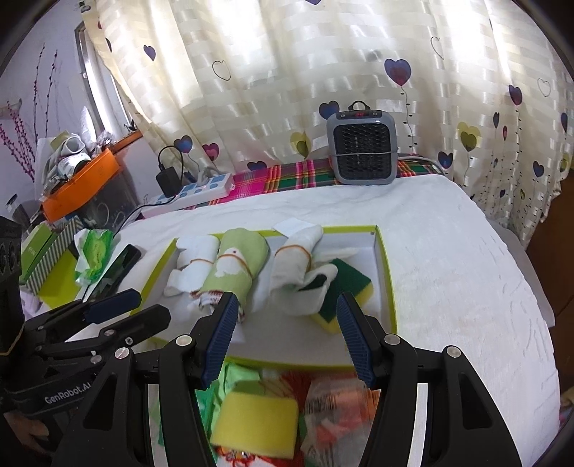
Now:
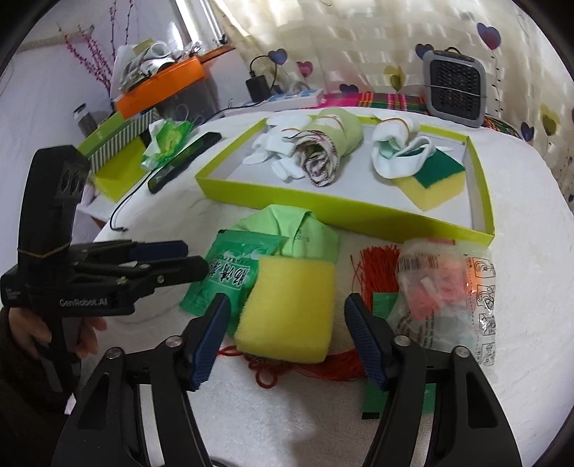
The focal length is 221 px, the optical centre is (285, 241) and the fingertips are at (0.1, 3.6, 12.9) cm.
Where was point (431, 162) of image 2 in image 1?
[334, 286]
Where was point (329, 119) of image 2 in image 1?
[228, 259]
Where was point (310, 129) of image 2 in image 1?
[210, 288]
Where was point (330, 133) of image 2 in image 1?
[231, 283]
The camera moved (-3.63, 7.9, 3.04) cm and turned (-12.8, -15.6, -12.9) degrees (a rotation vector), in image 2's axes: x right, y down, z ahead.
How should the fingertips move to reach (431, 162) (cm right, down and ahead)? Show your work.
Match in image 1: (334, 286)
Lens distortion: too large to triangulate
Depth ≈ 14.6 cm
Right of the camera ≈ 12.2 cm
Down from the camera ≈ -6.6 cm
Offset = (right, down, depth) - fingertips = (12.2, -6.6, 14.6) - (0.1, 3.6, 12.9) = (12.1, -10.2, 1.7) cm
If I closed now, would that point be between the fingertips? no
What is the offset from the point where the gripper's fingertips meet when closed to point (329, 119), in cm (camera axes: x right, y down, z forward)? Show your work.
Match in image 1: (228, 259)
Lens distortion: too large to triangulate
Depth ≈ 18.2 cm
Right of the camera ≈ 4.1 cm
Down from the camera ≈ -11.4 cm
Offset = (right, down, depth) - fingertips = (4.1, -11.4, 18.2) - (0.1, 3.6, 12.9) = (4.0, -15.0, 5.3) cm
If I closed now, would that point be between the fingertips? no
